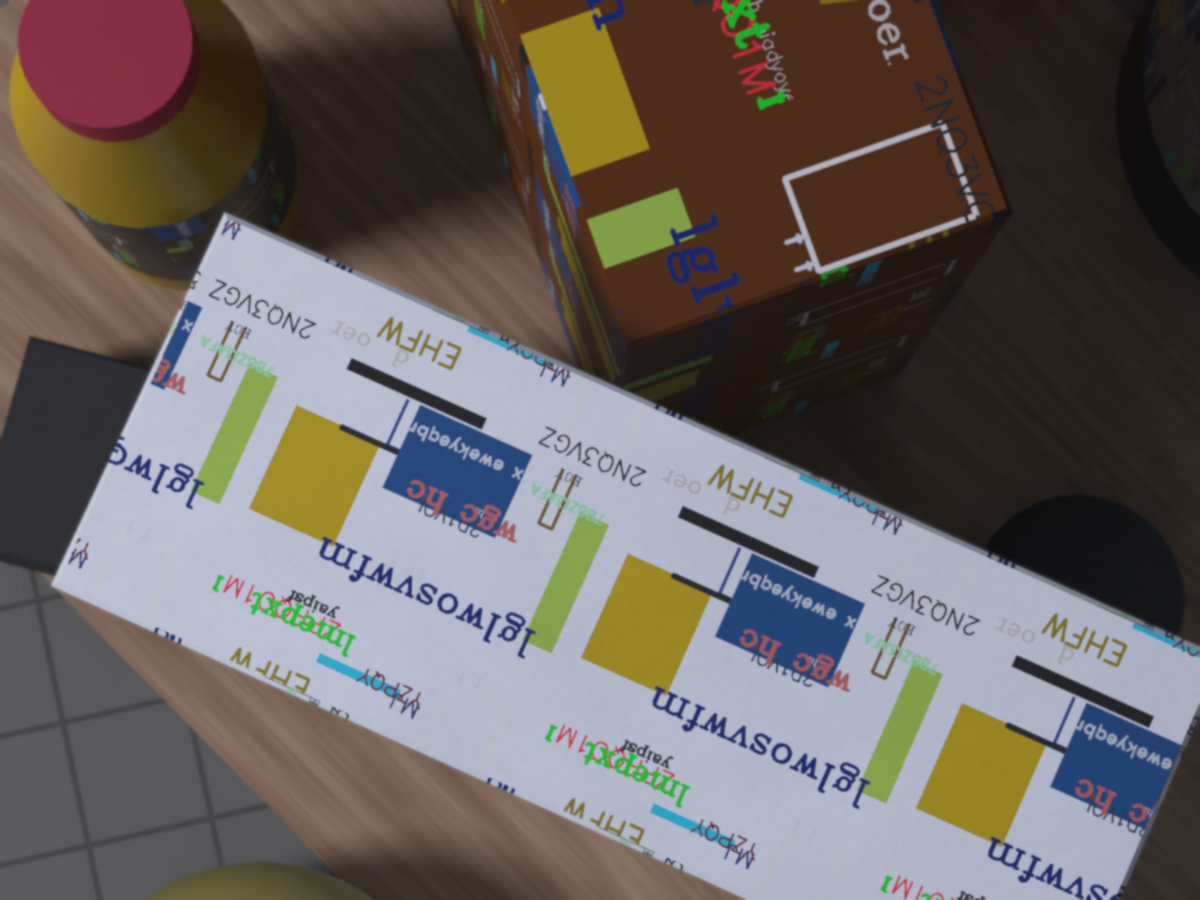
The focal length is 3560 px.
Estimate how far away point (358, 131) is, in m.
0.746
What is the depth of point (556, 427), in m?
0.512
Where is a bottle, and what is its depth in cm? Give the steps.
Pixel: (153, 127)
Edge pixels: (44, 177), (262, 68)
Apparent size = sqrt((262 - 44)^2 + (177 - 68)^2) = 244 px
Real size ≈ 4.4 cm
Depth = focal length * real size / apparent size = 3560 * 4.4 / 244 = 64.2 cm
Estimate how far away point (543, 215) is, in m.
0.654
